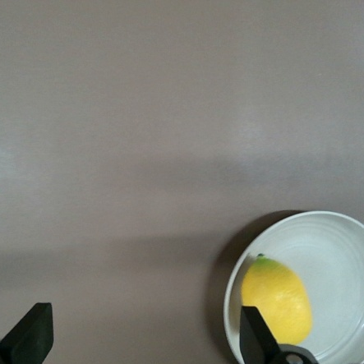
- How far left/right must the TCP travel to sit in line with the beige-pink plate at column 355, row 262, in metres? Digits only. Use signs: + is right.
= 0.221
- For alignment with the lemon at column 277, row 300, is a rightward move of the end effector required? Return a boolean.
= true
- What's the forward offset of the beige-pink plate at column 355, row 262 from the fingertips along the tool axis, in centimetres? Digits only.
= 18.9
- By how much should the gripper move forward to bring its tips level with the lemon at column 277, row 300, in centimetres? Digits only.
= 11.9
